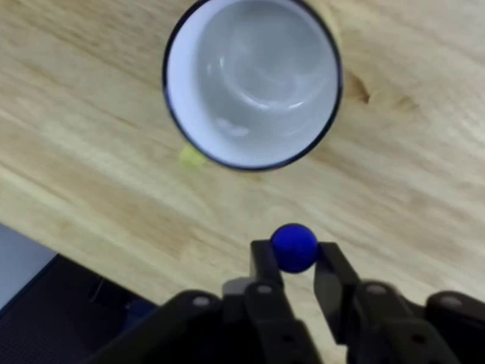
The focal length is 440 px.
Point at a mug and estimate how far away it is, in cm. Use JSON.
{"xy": [254, 85], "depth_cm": 31.4}
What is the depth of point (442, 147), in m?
0.30
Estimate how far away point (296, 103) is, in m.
0.31
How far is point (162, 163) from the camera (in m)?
0.38
